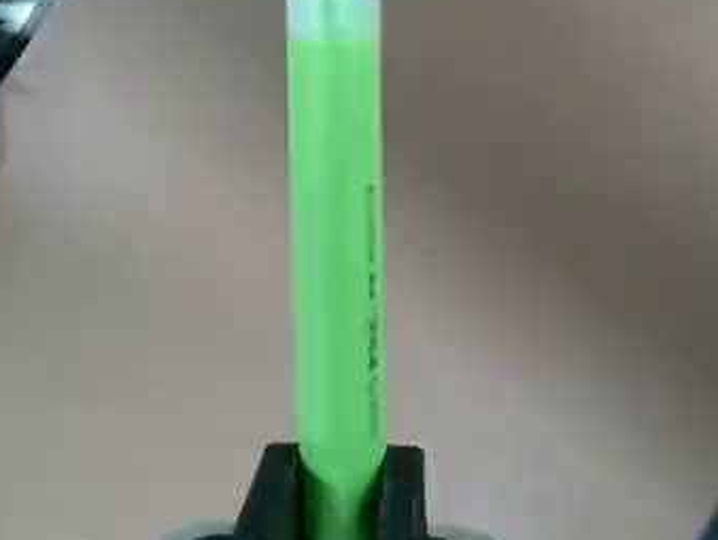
What's the extra depth of the spot at pixel column 619, row 364 beyond the pen located at column 336, row 147 in centimeters?
~36 cm

Between the spot at pixel column 619, row 364 and the spot at pixel column 353, row 52, how far is it in centimeters?
~41 cm

What is the depth value of the spot at pixel column 483, row 230 in centimeters?
~50 cm

Along the optical axis, what's the offset from the spot at pixel column 353, row 52 to the spot at pixel column 211, row 3 in centimeters?
~39 cm

How far would I have to move to get from the pen located at column 336, row 147 to the spot at pixel column 211, row 3 in a straight line in centimeters?
~43 cm

What is the distance between the camera and the spot at pixel column 243, row 126 in centimeters?
~52 cm

depth of the spot at pixel column 226, row 319
In centimeters, please.
~54 cm

What's the z-distance of the spot at pixel column 665, row 256 from the camera in centimeters?
~48 cm

